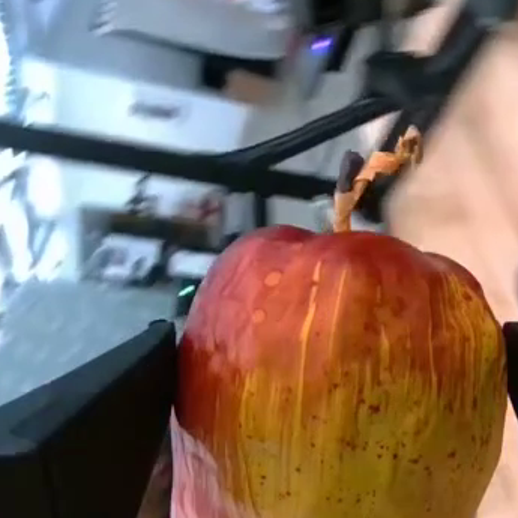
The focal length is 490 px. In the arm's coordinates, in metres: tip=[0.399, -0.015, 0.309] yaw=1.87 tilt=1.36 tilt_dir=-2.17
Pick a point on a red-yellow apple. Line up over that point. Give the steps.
Red-yellow apple: pixel (334, 376)
Going straight down, the gripper lands at: (347, 338)
Offset right in the picture: about 0.019 m, after correcting for the viewing angle (in raw pixels, the point is left of the landing spot)
Offset up in the picture: about -0.015 m
Picture right, in the arm's axes = (cos(yaw), sin(yaw)) = (cos(1.87), sin(1.87)) = (-0.295, 0.956)
Picture up, in the arm's axes = (-sin(yaw), cos(yaw)) = (-0.956, -0.295)
Move = offset right * picture right + offset up * picture up = 0.019 * (-0.295, 0.956) + (-0.015) * (-0.956, -0.295) = (0.009, 0.023) m
Target = tip + move = (0.399, -0.015) + (0.009, 0.023) = (0.408, 0.008) m
Distance to move = sqrt(0.009^2 + 0.023^2) = 0.025 m
Lined up before moving (within 0.02 m)? 0.025 >= 0.02, so no
